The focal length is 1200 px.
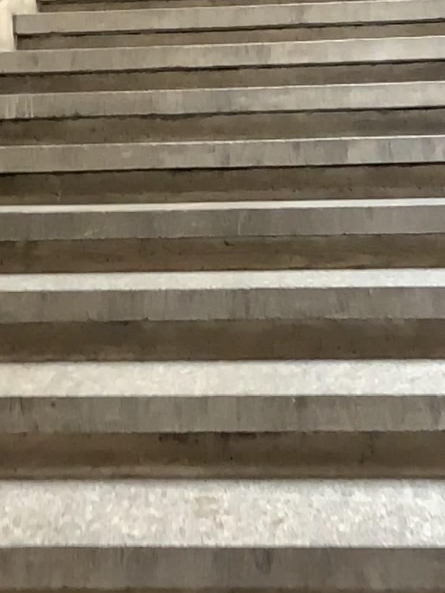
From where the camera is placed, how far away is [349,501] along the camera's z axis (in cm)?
194

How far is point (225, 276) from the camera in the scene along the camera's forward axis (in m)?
2.61

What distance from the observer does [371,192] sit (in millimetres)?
2858

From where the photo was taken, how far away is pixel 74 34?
3.85 metres

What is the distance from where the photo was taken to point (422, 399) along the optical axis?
2102mm

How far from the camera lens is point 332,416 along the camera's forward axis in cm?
211

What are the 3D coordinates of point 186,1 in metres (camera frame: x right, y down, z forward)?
(-0.12, -1.01, 4.05)

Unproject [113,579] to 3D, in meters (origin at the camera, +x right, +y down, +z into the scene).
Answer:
(-0.16, 0.42, 1.81)

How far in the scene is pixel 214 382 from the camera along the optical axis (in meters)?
2.22

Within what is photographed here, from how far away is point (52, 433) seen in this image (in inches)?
85.5

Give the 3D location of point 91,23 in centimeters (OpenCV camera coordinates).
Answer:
(-44, -90, 393)

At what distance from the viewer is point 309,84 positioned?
3.45 m
